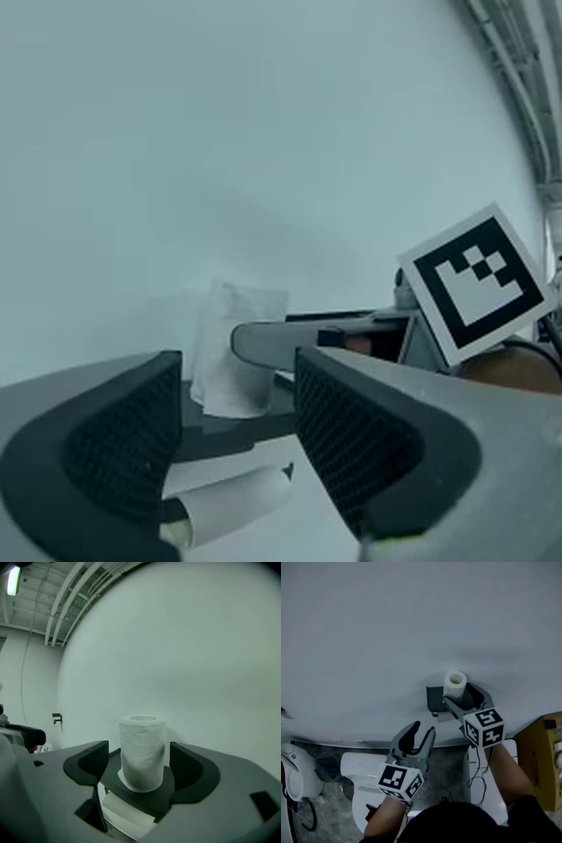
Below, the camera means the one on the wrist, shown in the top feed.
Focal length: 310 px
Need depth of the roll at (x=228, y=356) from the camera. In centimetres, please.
23.9 centimetres
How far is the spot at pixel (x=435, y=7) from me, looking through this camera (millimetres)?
821 millimetres
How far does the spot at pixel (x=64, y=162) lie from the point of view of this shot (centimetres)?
19.5 centimetres
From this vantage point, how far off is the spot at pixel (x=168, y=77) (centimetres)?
23.9 centimetres
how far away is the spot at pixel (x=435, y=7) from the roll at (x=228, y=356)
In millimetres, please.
1373 millimetres
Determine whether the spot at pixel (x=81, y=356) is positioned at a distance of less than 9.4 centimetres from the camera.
No
